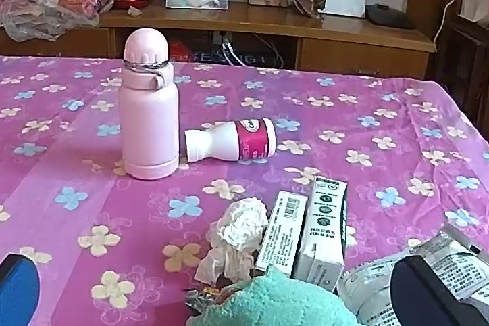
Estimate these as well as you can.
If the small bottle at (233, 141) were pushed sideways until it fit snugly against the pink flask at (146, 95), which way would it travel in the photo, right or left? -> Left.
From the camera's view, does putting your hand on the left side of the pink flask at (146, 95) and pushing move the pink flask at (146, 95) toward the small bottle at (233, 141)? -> Yes.
